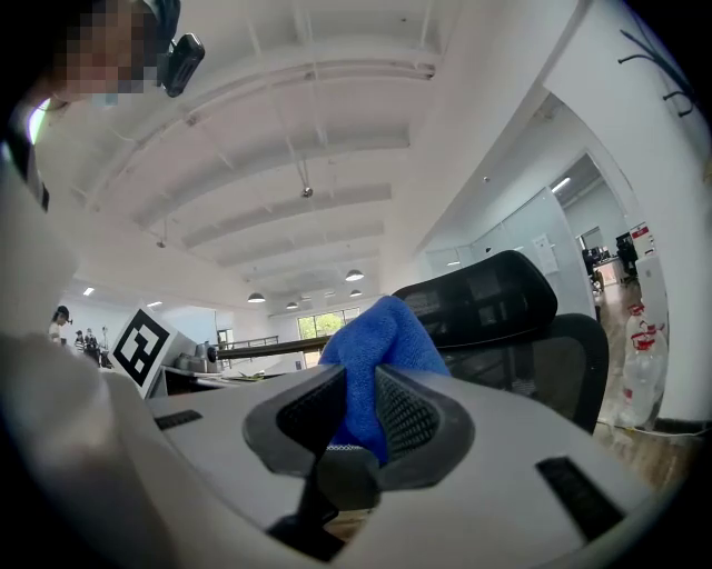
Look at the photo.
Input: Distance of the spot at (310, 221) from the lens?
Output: 397.0 cm
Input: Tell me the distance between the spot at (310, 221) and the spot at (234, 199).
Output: 180.9 cm
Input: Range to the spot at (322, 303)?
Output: 626.5 cm
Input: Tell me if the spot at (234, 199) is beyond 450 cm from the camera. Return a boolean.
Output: false
